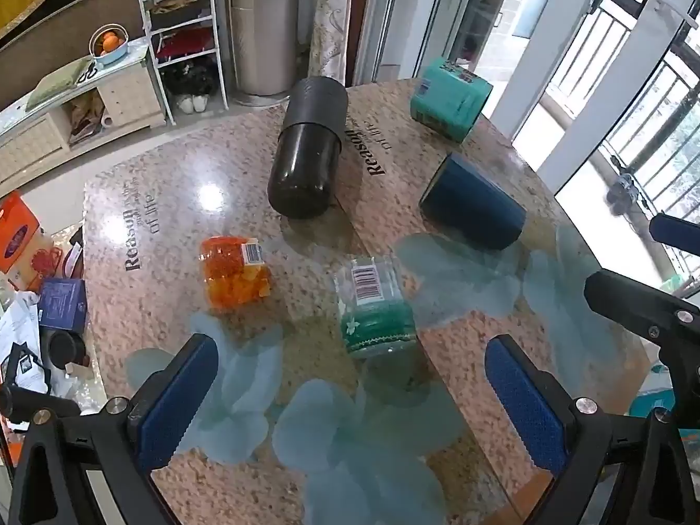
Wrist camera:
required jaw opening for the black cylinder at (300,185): 6.8cm
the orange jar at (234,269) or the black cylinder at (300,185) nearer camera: the orange jar
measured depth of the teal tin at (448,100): 38.6cm
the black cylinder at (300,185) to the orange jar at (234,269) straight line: 10.4cm
